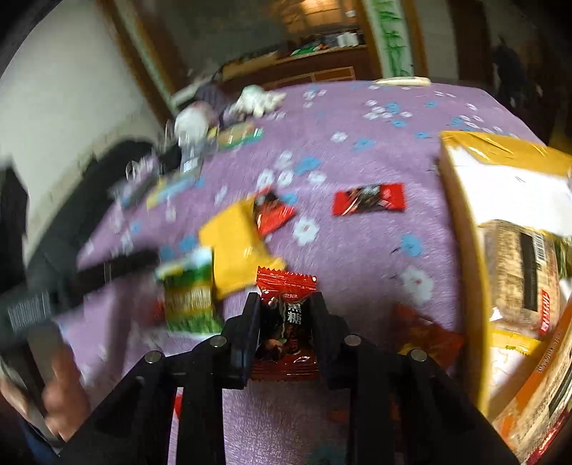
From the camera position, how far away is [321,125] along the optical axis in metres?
0.311

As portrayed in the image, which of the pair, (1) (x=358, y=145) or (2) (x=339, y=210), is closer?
(2) (x=339, y=210)

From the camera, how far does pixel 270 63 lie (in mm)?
833

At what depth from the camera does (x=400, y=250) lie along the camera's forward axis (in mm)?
146

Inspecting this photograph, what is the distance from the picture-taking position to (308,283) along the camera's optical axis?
4.94 inches

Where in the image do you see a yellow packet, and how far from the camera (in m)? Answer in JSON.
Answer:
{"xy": [236, 247], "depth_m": 0.161}

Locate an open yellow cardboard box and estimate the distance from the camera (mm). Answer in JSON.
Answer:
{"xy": [461, 215], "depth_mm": 121}

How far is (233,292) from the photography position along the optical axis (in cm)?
16.7

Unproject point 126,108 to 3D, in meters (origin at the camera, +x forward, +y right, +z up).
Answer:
(1.136, -1.235, 1.028)

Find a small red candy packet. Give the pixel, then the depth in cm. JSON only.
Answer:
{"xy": [286, 322], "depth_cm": 10.8}

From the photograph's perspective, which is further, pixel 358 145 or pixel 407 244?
pixel 358 145

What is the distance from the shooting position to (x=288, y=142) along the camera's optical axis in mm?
299

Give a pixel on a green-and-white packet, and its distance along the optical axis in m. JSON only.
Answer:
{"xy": [190, 297], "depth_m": 0.156}

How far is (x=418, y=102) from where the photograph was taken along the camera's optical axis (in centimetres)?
28.9

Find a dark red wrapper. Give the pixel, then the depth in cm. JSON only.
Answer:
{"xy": [274, 211], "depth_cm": 19.7}

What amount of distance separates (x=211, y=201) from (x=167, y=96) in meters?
1.611

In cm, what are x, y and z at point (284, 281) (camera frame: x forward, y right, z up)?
(12.3, 0.0, -2.3)

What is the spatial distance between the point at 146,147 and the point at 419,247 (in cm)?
156.6

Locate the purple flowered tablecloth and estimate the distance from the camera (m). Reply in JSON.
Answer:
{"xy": [358, 250], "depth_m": 0.158}

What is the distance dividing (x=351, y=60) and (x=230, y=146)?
0.904 metres

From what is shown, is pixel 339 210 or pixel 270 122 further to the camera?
pixel 270 122

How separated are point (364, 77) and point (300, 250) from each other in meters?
1.107

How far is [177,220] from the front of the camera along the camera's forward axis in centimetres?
26.1
